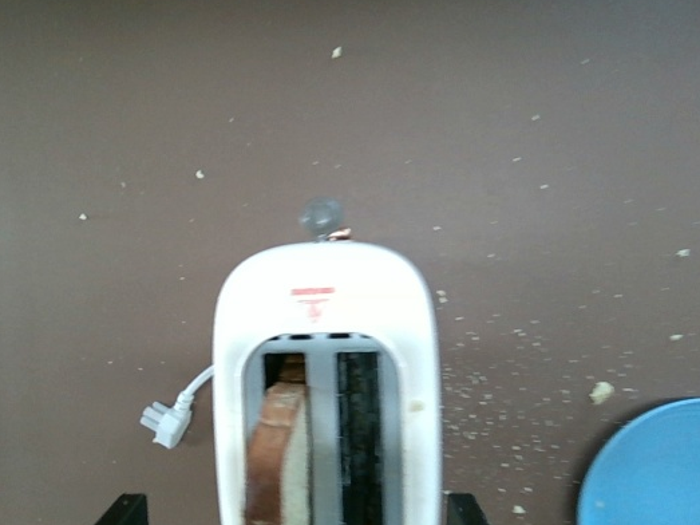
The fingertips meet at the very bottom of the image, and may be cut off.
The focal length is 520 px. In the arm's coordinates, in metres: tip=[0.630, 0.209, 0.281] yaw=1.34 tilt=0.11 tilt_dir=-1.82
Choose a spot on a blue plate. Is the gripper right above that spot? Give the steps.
Blue plate: at (667, 497)
Where the gripper would land: (338, 398)
Offset right in the picture ≈ 0.260 m
Offset up in the picture ≈ -0.123 m
Picture right, in the arm's axes = (cos(yaw), sin(yaw)) = (cos(1.34), sin(1.34)) = (0.229, 0.973)
Picture up, in the arm's axes = (-sin(yaw), cos(yaw)) = (-0.973, 0.229)
Move = offset right · picture right + offset up · picture up = 0.260 · (0.229, 0.973) + (-0.123) · (-0.973, 0.229) = (0.179, 0.225) m
Target = tip + move = (0.630, 0.209) + (0.179, 0.225) = (0.809, 0.434) m
Distance to move = √(0.179² + 0.225²) = 0.288 m
Lined up (within 0.02 m)? 0.288 ≥ 0.02, so no
